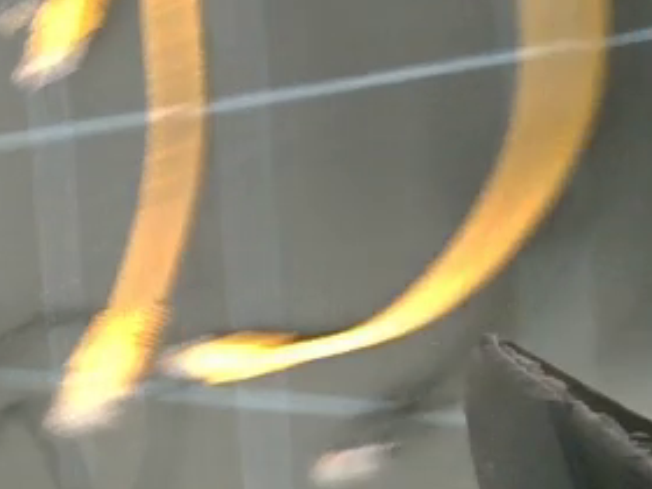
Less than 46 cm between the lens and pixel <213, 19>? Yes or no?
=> yes
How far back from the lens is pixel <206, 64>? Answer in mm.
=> 330 mm
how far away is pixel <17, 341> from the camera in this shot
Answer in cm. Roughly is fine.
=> 40 cm
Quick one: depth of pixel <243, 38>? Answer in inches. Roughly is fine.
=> 13 in
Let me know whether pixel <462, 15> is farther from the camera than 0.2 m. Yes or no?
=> yes
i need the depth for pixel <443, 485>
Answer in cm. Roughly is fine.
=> 29 cm
